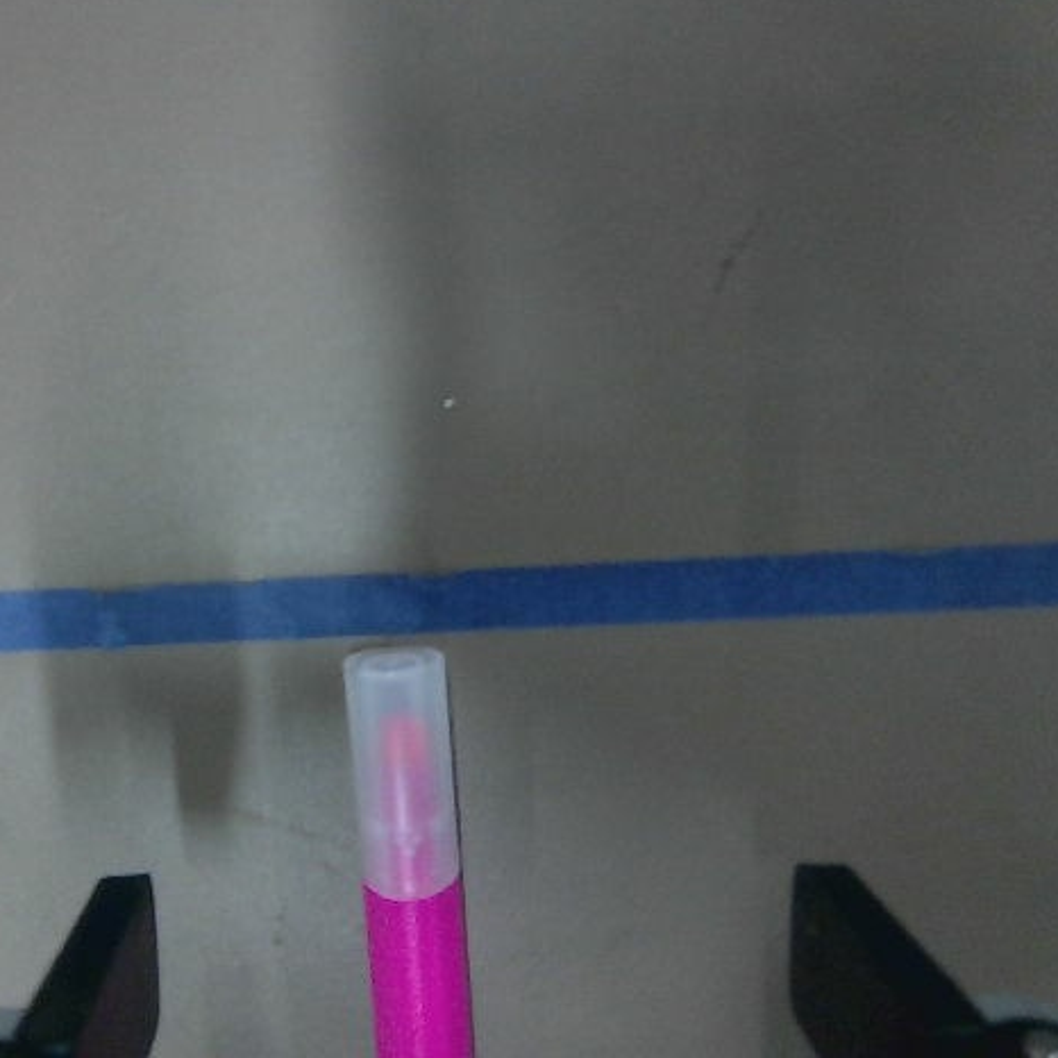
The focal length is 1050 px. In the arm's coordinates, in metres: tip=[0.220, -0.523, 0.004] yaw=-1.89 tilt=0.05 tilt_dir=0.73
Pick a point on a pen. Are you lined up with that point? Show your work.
Pen: pixel (391, 684)
Going straight down, the gripper lands at: (465, 873)
Offset right in the image ≈ -0.012 m
Offset up in the image ≈ 0.032 m
Image right, in the arm's axes = (cos(yaw), sin(yaw)) = (cos(-1.89), sin(-1.89)) = (-0.314, -0.949)
Image up, in the arm's axes = (-sin(yaw), cos(yaw)) = (0.949, -0.314)
Move = offset right × image right + offset up × image up = -0.012 × (-0.314, -0.949) + 0.032 × (0.949, -0.314) = (0.034, 0.001) m
Target = tip + move = (0.220, -0.523) + (0.034, 0.001) = (0.254, -0.522) m
Length of the move = √(0.034² + 0.001²) = 0.034 m
Lined up (within 0.02 m)? 0.034 ≥ 0.02, so no
